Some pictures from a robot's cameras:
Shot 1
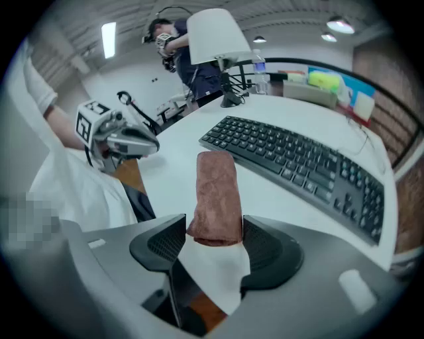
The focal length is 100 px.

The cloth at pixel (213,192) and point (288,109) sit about 0.374 meters from each other.
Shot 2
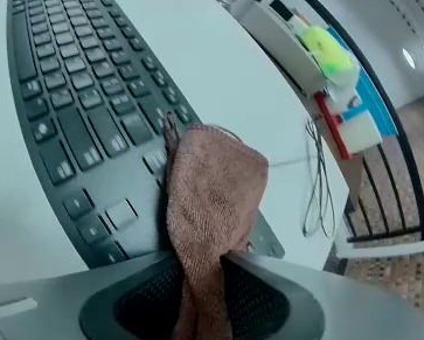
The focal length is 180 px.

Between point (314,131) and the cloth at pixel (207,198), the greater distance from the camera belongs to point (314,131).
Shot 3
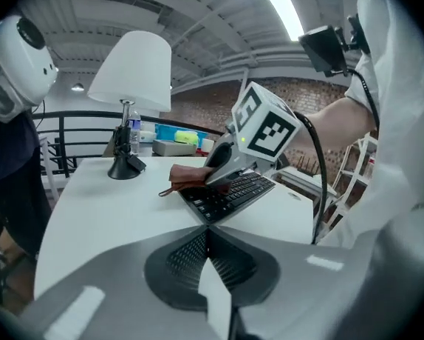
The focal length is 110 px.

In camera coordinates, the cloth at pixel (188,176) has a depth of 0.209 meters.
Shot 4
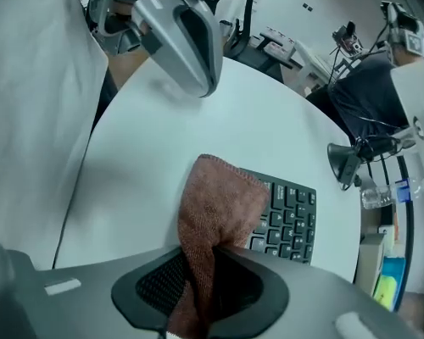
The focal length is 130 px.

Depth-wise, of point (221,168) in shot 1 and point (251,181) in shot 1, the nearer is point (221,168) in shot 1.
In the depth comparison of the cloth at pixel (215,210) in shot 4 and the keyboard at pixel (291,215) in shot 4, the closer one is the cloth.
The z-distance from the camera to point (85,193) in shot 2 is 0.091 meters.
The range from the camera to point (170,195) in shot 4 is 0.122 meters.
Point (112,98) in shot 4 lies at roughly 0.139 meters from the camera.
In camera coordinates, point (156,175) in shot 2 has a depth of 0.115 meters.
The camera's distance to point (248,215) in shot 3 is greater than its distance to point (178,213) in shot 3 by 0.041 meters.
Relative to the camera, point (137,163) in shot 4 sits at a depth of 0.122 meters.
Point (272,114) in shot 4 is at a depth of 0.208 meters.
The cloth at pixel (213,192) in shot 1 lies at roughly 0.106 meters from the camera.
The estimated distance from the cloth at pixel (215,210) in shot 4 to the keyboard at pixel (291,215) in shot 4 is 0.094 meters.
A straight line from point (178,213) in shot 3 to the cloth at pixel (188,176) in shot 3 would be 0.073 meters long.
